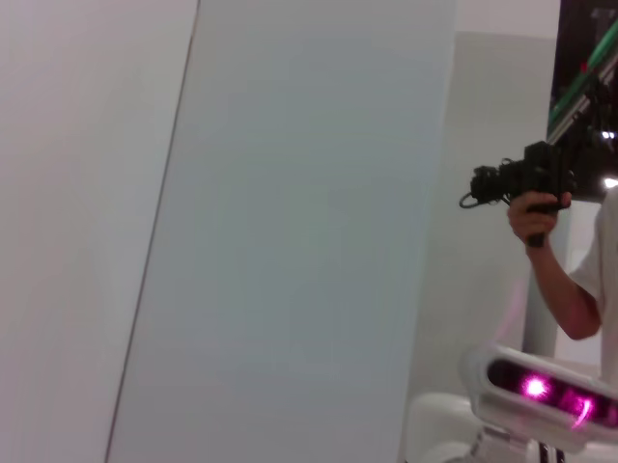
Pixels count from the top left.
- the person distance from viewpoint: 112.6 centimetres
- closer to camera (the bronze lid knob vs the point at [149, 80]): no bronze lid knob visible
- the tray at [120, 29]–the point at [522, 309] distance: no tray visible
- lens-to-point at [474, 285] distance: 179.4 centimetres
